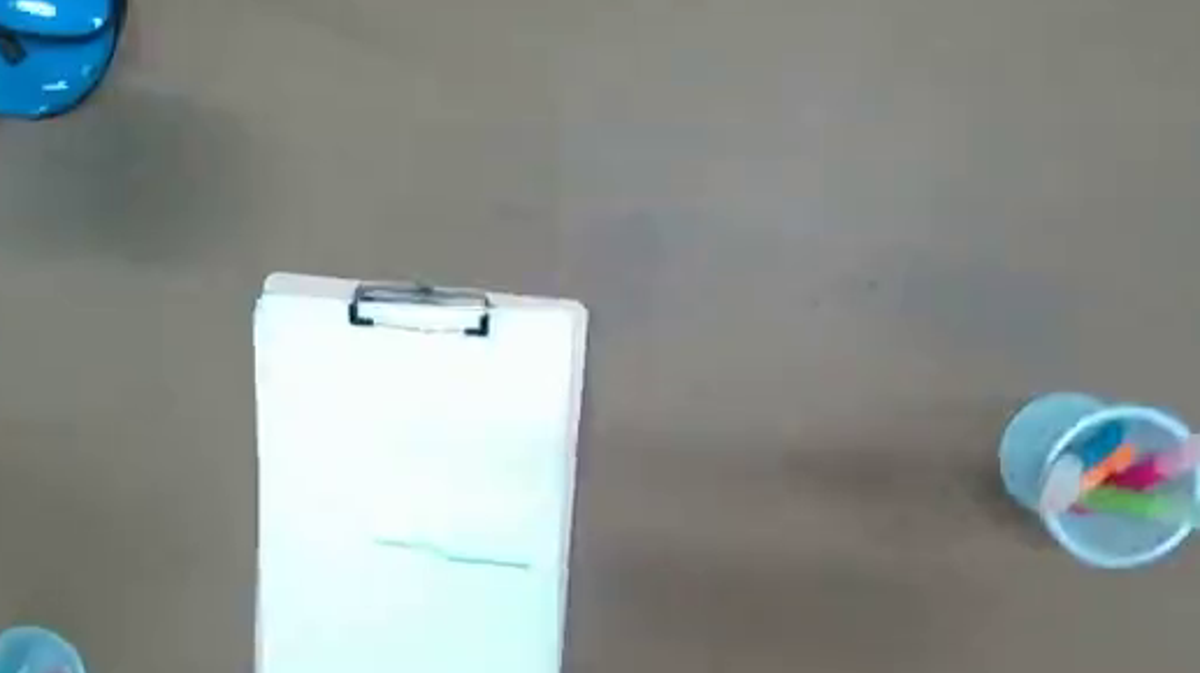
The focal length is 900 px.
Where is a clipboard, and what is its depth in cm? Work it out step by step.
Position in the image: (421, 407)
Edges: (257, 495), (572, 518)
Size in the image = √((572 - 257)² + (518 - 495)²) = 316 px
Physical size ≈ 22.2 cm
Depth = focal length × physical size / size in the image = 900 × 22.2 / 316 = 63.2 cm
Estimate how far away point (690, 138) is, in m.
0.57
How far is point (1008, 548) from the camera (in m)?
0.60
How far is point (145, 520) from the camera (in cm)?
63.4
